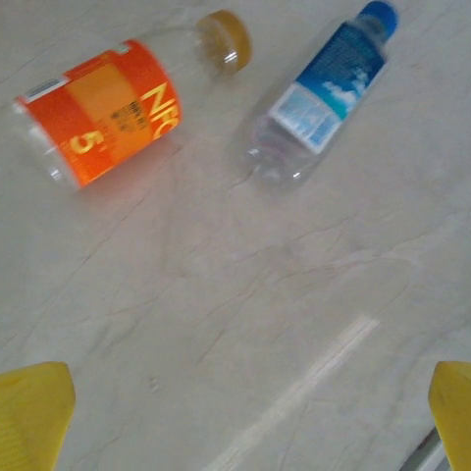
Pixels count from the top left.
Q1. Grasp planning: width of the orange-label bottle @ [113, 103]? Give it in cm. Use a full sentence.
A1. In reality, the orange-label bottle @ [113, 103] is 7.3 cm wide.

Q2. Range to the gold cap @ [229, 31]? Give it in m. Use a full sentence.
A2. The range from the camera to the gold cap @ [229, 31] is 0.251 m.

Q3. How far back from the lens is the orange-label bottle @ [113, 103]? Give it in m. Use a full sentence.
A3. The estimated depth of the orange-label bottle @ [113, 103] from the camera is 0.208 m.

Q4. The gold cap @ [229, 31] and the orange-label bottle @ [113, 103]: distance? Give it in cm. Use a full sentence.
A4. The actual distance between the gold cap @ [229, 31] and the orange-label bottle @ [113, 103] is close to 9.7 cm.

